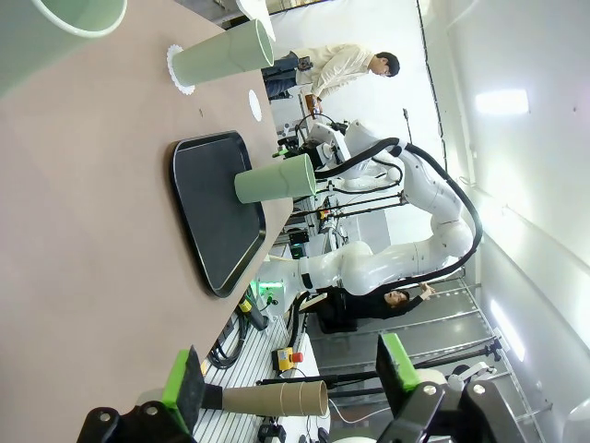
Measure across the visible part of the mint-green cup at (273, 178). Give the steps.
Physical size ~ 6.9 cm
Edges: (271, 164), (278, 198)
Size in the image = sqrt((278 - 271)**2 + (198 - 164)**2) = 35 px
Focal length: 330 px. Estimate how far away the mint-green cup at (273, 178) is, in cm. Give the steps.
Depth = focal length * physical size / size in the image = 330 * 6.9 / 35 = 65.1 cm
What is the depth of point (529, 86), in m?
2.103
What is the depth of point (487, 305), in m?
3.721
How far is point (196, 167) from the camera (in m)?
0.534
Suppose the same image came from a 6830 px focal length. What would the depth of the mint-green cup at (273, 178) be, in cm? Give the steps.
Depth = focal length * physical size / size in the image = 6830 * 6.9 / 35 = 1346.5 cm
